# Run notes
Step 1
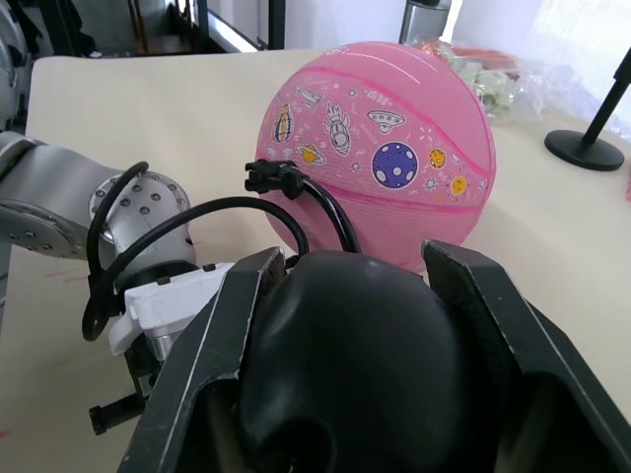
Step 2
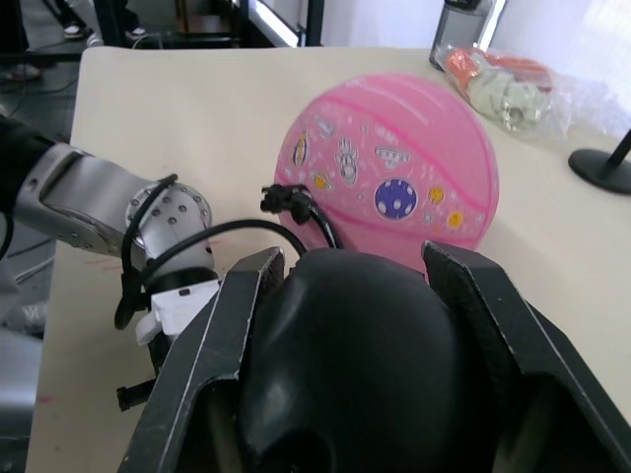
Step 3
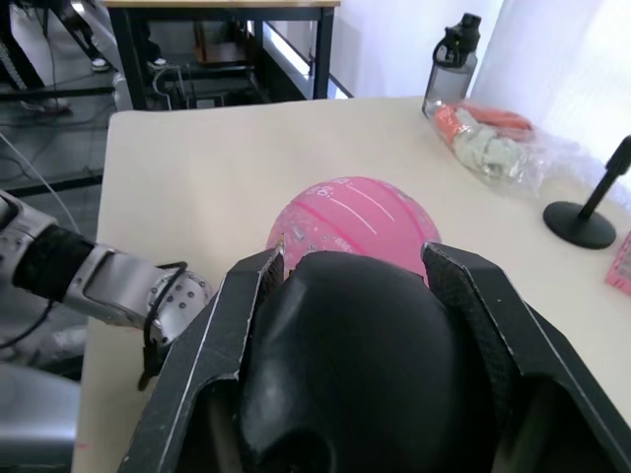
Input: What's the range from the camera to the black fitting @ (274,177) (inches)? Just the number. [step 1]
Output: 8.1
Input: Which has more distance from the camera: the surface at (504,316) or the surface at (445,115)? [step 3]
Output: surface at (445,115)
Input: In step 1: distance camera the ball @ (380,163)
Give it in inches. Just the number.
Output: 8.5
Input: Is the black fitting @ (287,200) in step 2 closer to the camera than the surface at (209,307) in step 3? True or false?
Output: false
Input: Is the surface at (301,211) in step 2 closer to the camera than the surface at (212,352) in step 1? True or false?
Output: false
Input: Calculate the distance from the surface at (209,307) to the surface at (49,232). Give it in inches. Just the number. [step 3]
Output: 13.1
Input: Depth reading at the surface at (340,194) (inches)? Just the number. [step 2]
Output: 9.5
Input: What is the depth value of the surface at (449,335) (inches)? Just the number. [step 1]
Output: 2.5
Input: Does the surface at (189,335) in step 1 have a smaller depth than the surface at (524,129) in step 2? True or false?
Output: true
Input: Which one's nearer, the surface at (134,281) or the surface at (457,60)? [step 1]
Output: surface at (134,281)
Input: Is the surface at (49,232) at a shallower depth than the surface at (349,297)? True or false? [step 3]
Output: false
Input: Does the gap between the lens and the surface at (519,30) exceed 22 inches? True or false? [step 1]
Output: true
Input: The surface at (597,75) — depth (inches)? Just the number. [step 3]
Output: 27.6
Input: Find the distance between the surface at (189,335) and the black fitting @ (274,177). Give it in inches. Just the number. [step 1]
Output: 5.9
